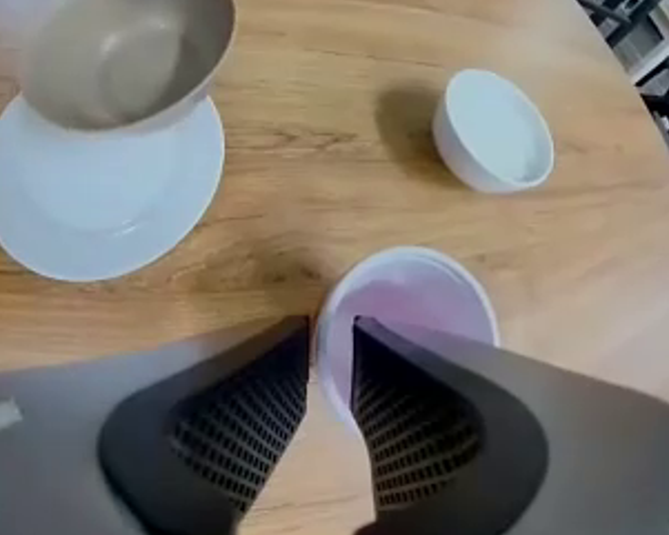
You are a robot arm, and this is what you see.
Tell me whether the bowl seen at (130, 47) is closer to the camera than point (581, 369).
Yes.
Which is closer to the camera if you compare point (150, 316) and point (390, 52)?
Point (150, 316).
Find out if point (210, 356) is farther than 1.5 in from the camera
Yes.
Tell me if point (587, 172) is beyond 30 in from the camera.
No.
